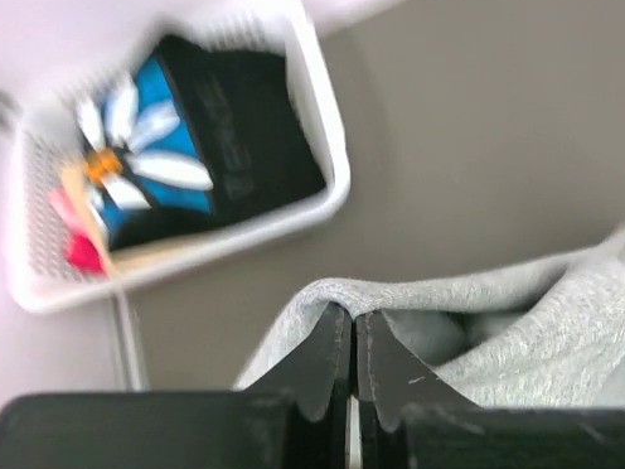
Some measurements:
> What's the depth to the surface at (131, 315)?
~0.575 metres.
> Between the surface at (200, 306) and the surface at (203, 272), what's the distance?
~0.039 metres.
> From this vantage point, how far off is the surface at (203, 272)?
~0.564 metres.
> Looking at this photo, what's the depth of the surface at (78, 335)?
~0.566 metres.
